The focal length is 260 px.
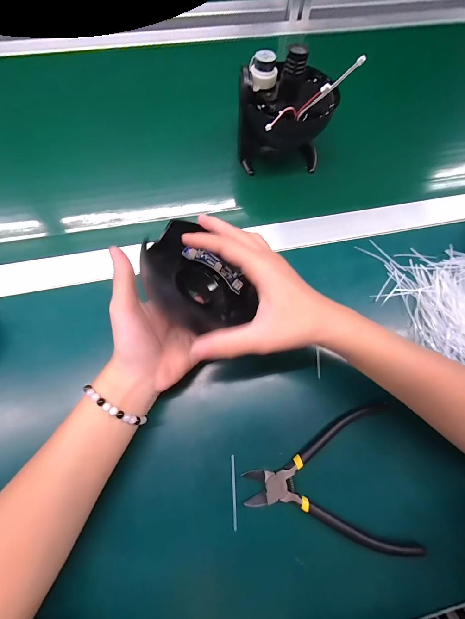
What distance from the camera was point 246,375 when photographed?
266 mm

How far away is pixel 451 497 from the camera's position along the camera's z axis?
221mm

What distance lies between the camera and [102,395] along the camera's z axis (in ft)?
0.64

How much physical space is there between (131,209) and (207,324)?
3.829ft

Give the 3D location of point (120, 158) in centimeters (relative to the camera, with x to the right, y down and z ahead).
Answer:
(-46.7, -62.7, 108.7)

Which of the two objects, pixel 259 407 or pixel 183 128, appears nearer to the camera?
pixel 259 407

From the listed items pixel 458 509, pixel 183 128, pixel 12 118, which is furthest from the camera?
pixel 183 128

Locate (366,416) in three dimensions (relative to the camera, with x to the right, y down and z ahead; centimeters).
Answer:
(13.1, 10.5, 25.6)

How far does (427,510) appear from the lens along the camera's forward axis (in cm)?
22.3

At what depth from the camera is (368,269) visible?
31.8 cm

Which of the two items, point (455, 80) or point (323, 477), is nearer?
point (323, 477)

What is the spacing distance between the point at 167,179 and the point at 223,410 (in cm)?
119.9

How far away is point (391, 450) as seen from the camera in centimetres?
24.6

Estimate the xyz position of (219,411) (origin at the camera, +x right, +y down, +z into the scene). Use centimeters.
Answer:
(-1.3, 9.9, 25.3)

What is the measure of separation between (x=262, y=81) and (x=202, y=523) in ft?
1.53

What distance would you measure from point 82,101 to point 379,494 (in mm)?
1342

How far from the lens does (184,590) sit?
215mm

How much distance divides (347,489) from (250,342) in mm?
184

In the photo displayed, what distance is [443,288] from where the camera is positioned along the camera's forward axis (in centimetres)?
30.4

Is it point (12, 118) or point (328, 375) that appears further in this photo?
point (12, 118)

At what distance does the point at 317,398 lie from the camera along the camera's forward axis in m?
0.26

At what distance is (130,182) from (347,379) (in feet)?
3.99

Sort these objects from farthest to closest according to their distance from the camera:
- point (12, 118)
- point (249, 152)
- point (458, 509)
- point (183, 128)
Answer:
1. point (183, 128)
2. point (12, 118)
3. point (249, 152)
4. point (458, 509)
